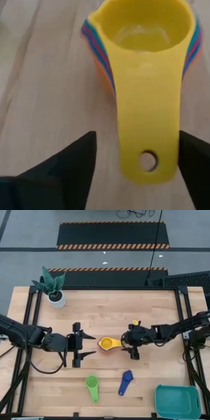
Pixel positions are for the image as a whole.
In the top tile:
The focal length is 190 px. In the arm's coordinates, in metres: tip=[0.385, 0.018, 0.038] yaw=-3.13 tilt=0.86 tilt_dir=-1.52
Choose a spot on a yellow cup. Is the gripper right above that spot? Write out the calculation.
Yellow cup: pixel (148, 35)
Spot straight below the gripper: (134, 137)
Offset right in the image ≈ 0.014 m
Offset up in the image ≈ 0.084 m
Image right, in the arm's axes = (cos(yaw), sin(yaw)) = (cos(-3.13), sin(-3.13)) = (-1.000, -0.012)
Image up, in the arm's axes = (-sin(yaw), cos(yaw)) = (0.012, -1.000)
Move = offset right * image right + offset up * image up = 0.014 * (-1.000, -0.012) + 0.084 * (0.012, -1.000) = (-0.013, -0.084) m
New position = tip + move = (0.385, 0.018) + (-0.013, -0.084) = (0.372, -0.066) m
Length of the move = sqrt((-0.013)^2 + (-0.084)^2) = 0.085 m
Lined up (within 0.02 m)? 0.085 >= 0.02, so no
